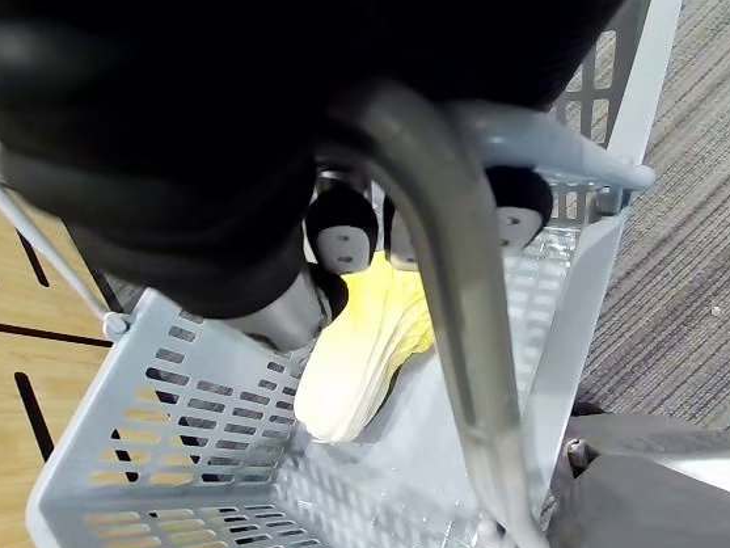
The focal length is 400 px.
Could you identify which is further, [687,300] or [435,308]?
[687,300]

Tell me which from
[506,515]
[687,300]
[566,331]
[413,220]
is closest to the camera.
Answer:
[413,220]

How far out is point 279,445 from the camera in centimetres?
34.8

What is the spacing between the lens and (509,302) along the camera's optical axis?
27.7cm

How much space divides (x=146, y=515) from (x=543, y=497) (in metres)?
0.247

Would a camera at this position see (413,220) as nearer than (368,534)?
Yes

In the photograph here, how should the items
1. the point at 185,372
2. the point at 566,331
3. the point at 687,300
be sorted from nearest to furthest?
the point at 566,331
the point at 185,372
the point at 687,300

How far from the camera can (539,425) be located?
14.2 cm

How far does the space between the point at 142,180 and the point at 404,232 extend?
0.194ft

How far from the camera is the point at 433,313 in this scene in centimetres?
7.1

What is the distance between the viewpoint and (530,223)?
93 mm

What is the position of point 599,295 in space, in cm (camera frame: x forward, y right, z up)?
(15.3, 8.6, -0.8)

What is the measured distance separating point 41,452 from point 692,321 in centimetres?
71.5

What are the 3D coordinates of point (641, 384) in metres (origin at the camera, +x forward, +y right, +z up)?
(0.468, 0.313, -0.126)

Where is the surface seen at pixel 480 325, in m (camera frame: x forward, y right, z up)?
(0.067, 0.019, -0.009)

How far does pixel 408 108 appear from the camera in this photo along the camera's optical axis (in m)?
0.055

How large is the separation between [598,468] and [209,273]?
238 millimetres

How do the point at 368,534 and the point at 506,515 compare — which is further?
the point at 368,534

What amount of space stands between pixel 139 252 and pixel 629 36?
8.58 inches

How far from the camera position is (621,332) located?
0.483 m

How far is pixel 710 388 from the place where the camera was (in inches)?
17.74

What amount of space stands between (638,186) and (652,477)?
15.4 cm

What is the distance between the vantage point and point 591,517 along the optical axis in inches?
7.13
